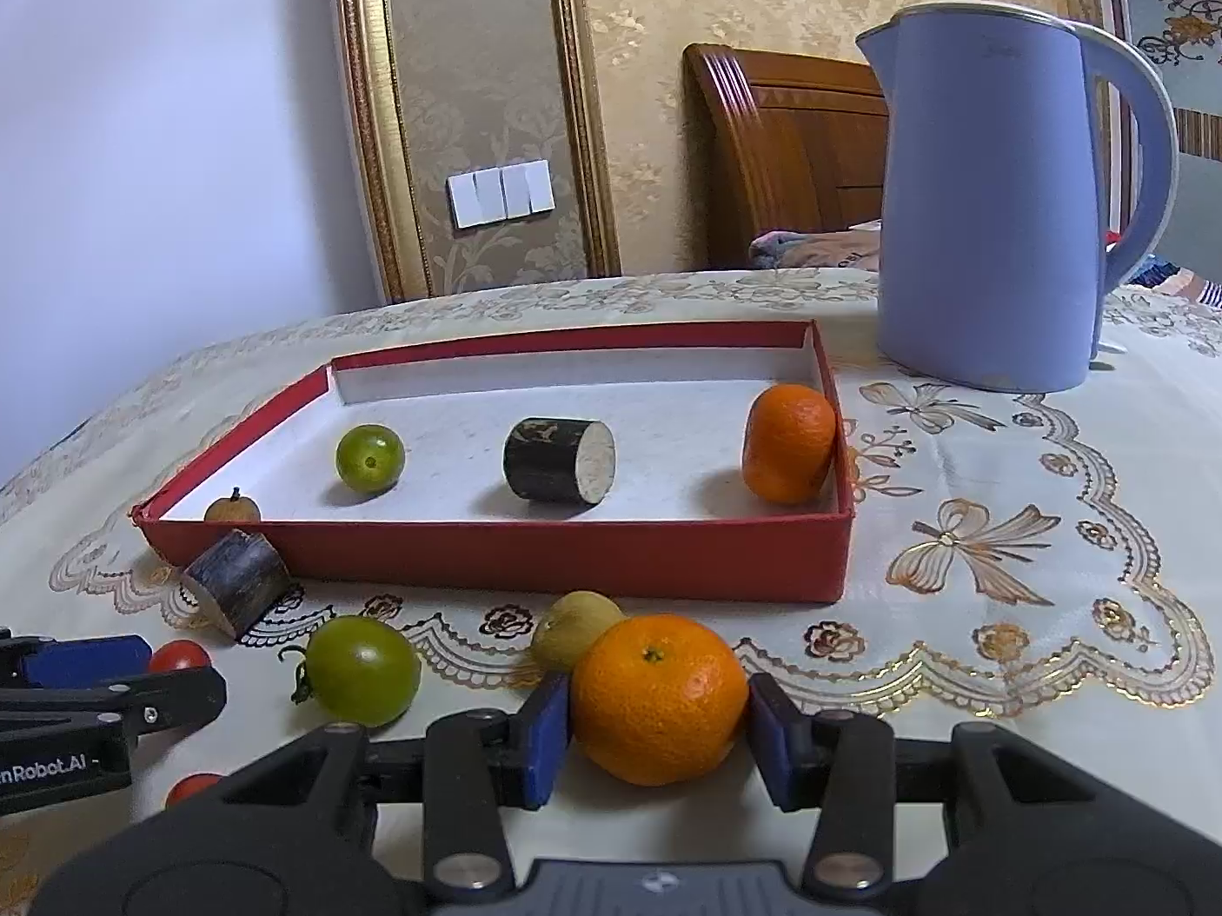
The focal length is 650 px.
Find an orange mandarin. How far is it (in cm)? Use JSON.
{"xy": [660, 709], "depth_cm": 12.4}
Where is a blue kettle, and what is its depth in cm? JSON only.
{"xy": [999, 195], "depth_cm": 28.7}
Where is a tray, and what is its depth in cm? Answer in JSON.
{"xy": [538, 555], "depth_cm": 20.8}
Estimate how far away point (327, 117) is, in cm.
80.1
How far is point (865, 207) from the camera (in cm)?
127.2
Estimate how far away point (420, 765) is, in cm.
8.9
